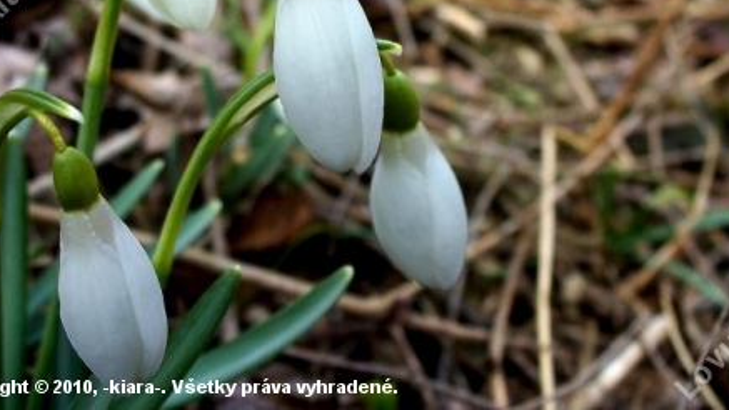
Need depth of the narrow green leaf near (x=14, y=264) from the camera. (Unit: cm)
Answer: 18.5 centimetres
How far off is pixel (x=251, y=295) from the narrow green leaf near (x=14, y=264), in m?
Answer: 0.049 metres
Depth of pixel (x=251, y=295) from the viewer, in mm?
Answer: 228 millimetres
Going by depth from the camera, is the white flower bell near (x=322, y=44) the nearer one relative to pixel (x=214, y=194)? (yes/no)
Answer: Yes
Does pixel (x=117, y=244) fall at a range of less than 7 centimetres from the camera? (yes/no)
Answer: No
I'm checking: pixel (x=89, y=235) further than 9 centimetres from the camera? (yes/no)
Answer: Yes
